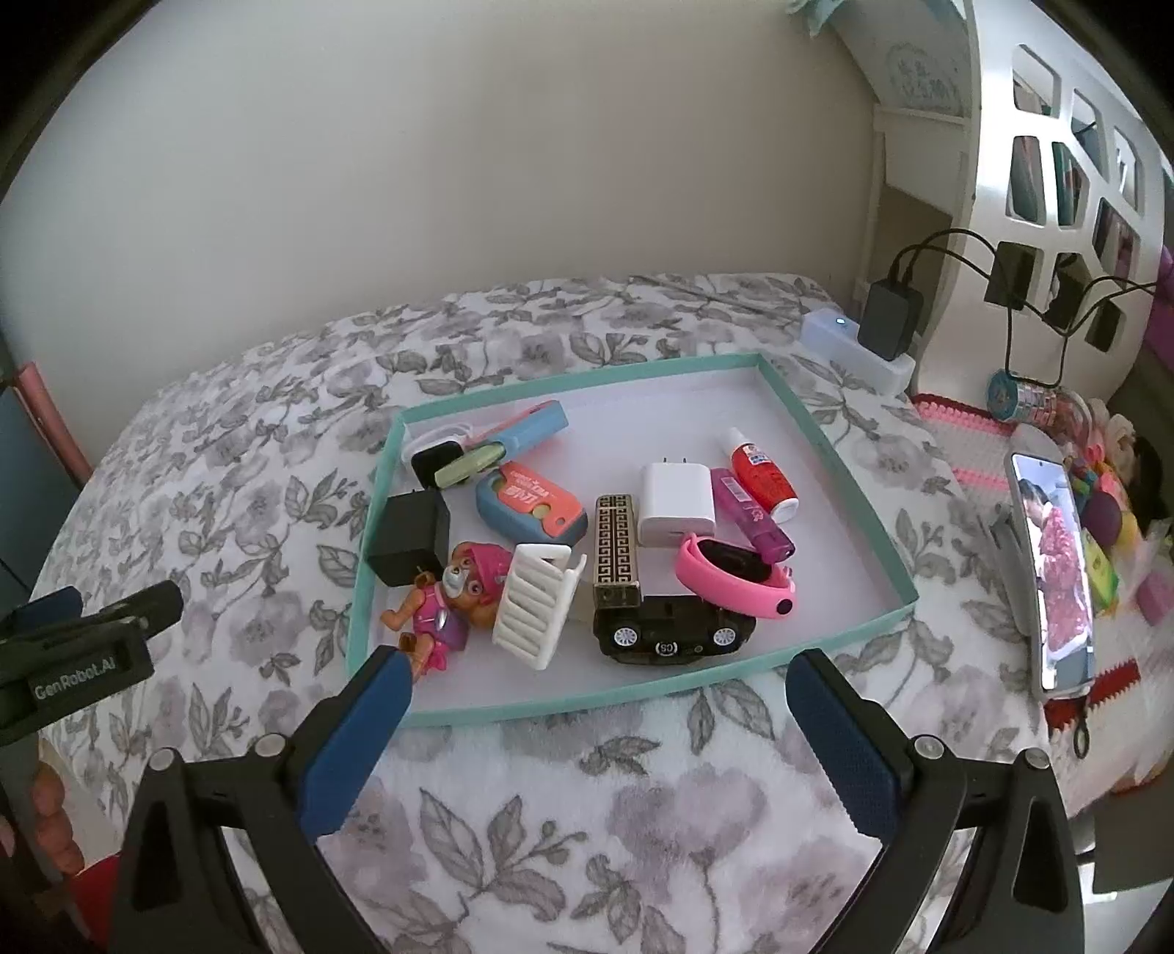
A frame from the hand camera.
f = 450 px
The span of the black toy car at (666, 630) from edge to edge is 0.032 metres.
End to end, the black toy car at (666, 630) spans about 0.072 metres.
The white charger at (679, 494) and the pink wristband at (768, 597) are 0.078 metres apart.
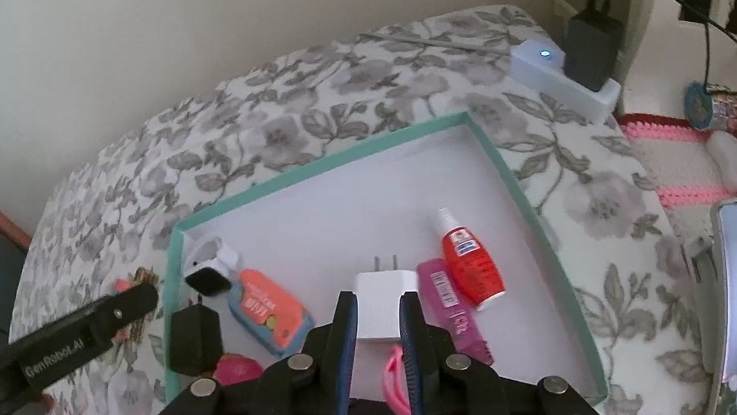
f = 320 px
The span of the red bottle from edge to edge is 0.026 metres.
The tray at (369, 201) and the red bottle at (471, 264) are 0.101 metres apart.
